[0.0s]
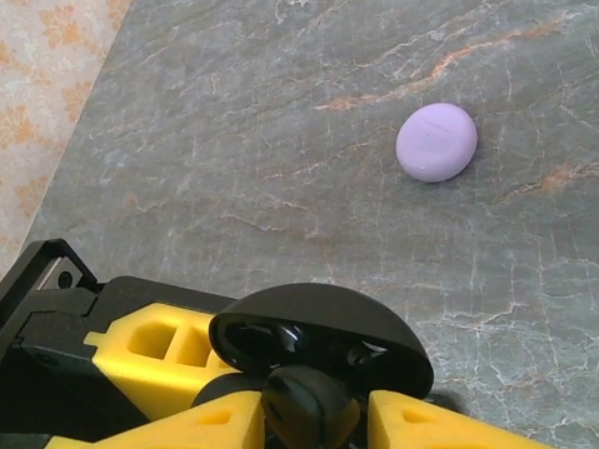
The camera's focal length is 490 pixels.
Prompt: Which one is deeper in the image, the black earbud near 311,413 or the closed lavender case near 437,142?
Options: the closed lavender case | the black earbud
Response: the closed lavender case

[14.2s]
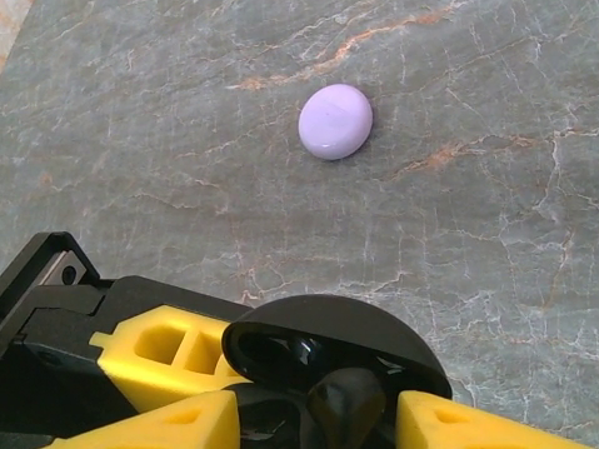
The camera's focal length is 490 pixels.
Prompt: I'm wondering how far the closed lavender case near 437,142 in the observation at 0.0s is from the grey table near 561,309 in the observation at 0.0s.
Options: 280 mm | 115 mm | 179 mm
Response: 115 mm

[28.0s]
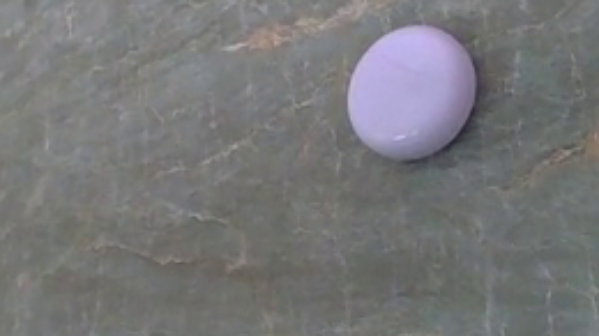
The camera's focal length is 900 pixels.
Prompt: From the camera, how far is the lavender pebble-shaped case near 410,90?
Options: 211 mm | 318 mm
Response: 318 mm

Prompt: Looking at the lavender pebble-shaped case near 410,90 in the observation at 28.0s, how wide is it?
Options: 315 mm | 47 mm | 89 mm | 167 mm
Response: 47 mm

